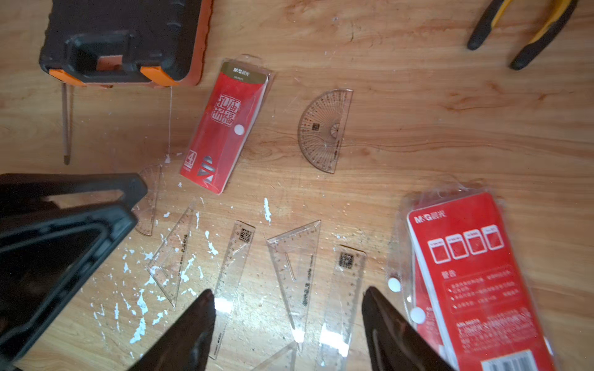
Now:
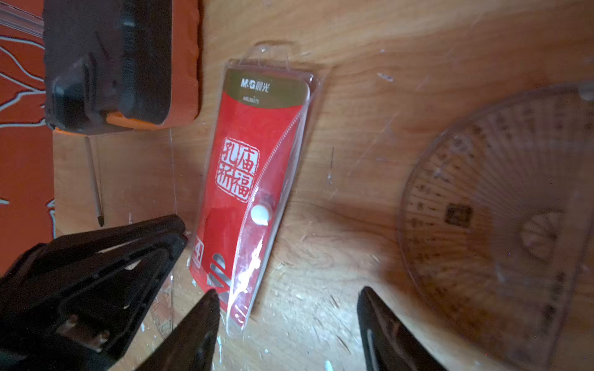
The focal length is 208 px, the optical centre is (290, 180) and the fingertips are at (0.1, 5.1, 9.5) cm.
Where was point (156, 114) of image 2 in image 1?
[179, 74]
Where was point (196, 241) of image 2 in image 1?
[190, 153]
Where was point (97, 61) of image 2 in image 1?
[143, 35]
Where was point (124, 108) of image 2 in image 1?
[166, 65]
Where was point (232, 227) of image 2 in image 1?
[220, 139]
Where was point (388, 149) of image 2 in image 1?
[296, 105]
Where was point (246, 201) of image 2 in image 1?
[230, 125]
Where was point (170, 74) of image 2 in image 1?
[192, 55]
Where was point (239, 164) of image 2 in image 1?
[228, 107]
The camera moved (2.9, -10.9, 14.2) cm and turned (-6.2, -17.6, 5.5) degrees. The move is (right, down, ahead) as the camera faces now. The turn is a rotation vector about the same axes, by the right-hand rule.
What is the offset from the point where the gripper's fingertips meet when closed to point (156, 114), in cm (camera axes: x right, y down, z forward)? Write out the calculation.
Same point in image 1: (179, 74)
Lens distortion: small
Corrected for the turn = (179, 74) rotated by (6.2, 17.6, -5.5) degrees = (238, 66)
Disparity in x = 238 − 156 = 82 px
Pixels from centre = 238 − 290 = -52 px
Depth = (focal length × move right − pixels from centre × move ahead) ÷ disparity = (208 × 2.9 − (-52) × 14.2) ÷ 82 = (603.2 − (-738.4)) ÷ 82 = 1341.6 ÷ 82 = 16.4 cm
Right of the camera ≈ -10.6 cm
Down from the camera ≈ -4.8 cm
Offset = (right, down, depth) − fingertips = (-10.6, -4.8, 16.4) − (0.1, 5.1, 9.5) = (-10.7, -9.9, 6.9) cm
If I closed now, would that point be between the fingertips? no
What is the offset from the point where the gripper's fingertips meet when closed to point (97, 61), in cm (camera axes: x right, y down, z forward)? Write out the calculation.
Same point in image 1: (143, 35)
Lens distortion: small
Corrected for the turn = (143, 35) rotated by (6.2, 17.6, -5.5) degrees = (205, 37)
Disparity in x = 205 − 97 = 108 px
Pixels from centre = 205 − 290 = -85 px
Depth = (focal length × move right − pixels from centre × move ahead) ÷ disparity = (208 × 2.9 − (-85) × 14.2) ÷ 108 = (603.2 − (-1207)) ÷ 108 = 1810.2 ÷ 108 = 16.8 cm
Right of the camera ≈ -15.6 cm
Down from the camera ≈ -9.0 cm
Offset = (right, down, depth) − fingertips = (-15.6, -9.0, 16.8) − (0.1, 5.1, 9.5) = (-15.7, -14.1, 7.3) cm
If I closed now, would that point be between the fingertips? no
